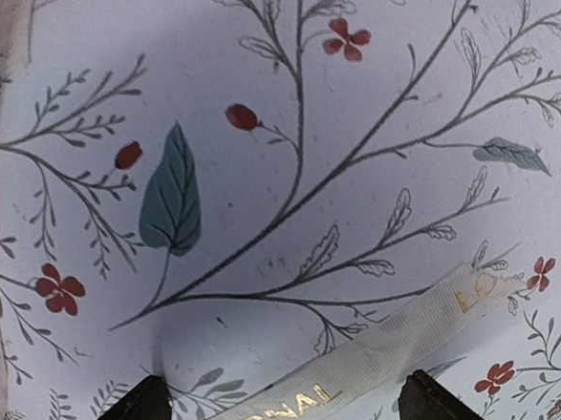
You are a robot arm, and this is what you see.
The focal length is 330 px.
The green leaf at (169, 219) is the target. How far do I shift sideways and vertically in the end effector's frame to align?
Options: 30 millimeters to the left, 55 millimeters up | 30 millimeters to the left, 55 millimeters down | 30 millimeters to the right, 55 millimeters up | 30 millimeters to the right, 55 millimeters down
30 millimeters to the left, 55 millimeters up
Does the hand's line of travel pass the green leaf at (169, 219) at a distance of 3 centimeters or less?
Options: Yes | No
No
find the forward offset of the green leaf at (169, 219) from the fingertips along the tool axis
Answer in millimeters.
11 millimeters
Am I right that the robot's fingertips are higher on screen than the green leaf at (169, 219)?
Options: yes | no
no
